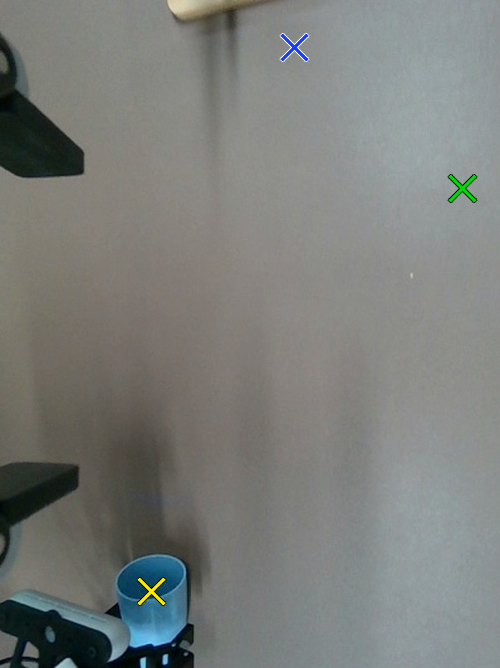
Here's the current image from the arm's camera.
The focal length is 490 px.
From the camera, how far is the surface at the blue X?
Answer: 476 millimeters.
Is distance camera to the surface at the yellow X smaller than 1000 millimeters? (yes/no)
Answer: Yes.
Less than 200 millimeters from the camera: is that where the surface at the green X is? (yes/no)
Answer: No.
